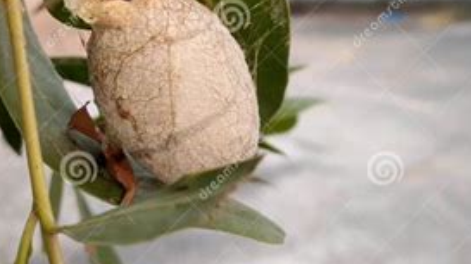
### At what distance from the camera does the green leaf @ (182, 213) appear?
Around 0.362 metres

